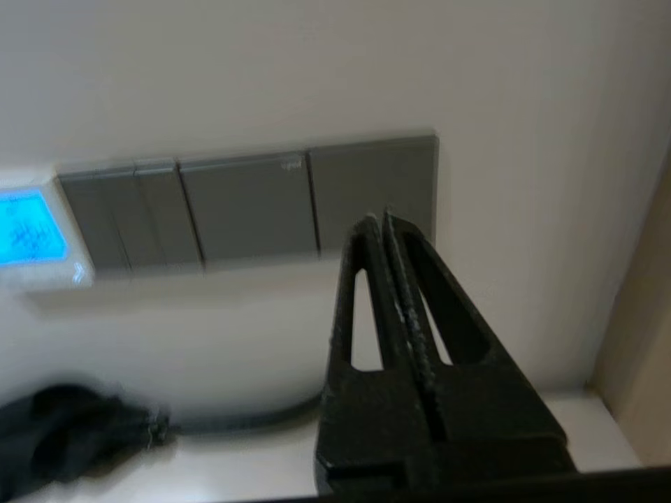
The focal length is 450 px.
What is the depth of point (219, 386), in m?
0.436
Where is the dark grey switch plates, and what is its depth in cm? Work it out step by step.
Location: (248, 209)
Edges: (192, 213), (312, 201)
Size in the image = sqrt((312 - 192)^2 + (213 - 201)^2) = 121 px
True size: about 8.4 cm
Depth = focal length * true size / size in the image = 450 * 8.4 / 121 = 31.2 cm
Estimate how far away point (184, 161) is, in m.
0.296
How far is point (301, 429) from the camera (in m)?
0.410
